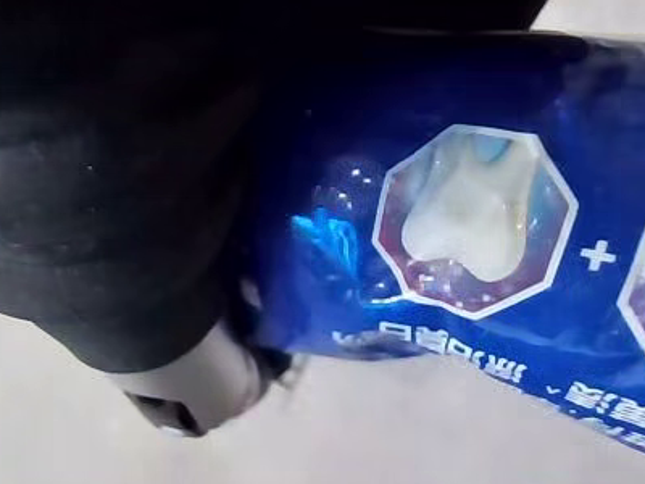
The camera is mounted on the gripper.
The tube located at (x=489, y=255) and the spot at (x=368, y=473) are 635 millimetres apart.
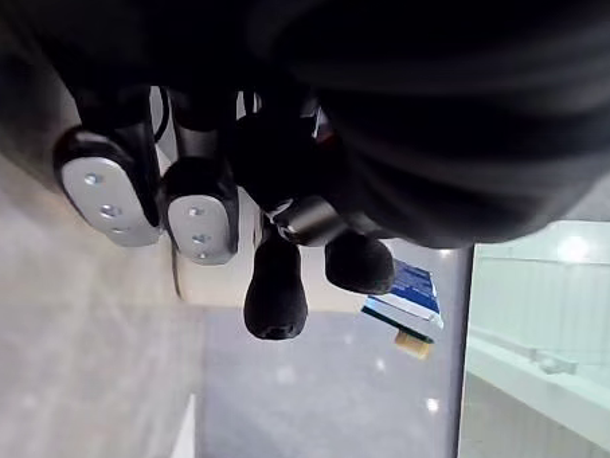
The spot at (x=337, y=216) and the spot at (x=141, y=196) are 49 millimetres apart.
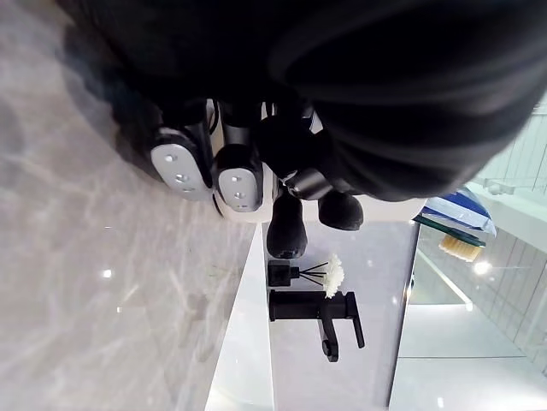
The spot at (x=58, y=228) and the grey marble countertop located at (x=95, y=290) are 23 millimetres apart.
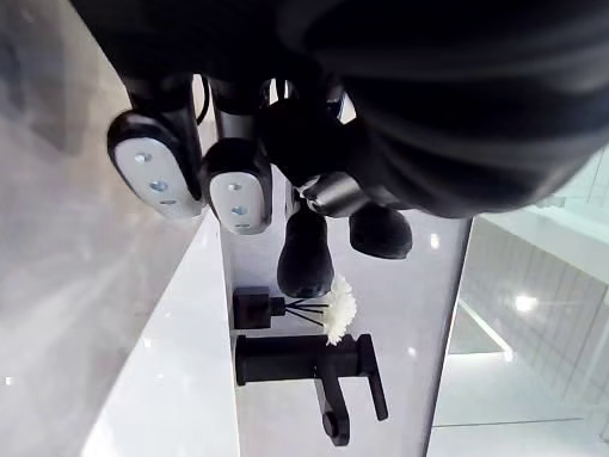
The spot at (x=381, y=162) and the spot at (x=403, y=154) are 7 millimetres apart.
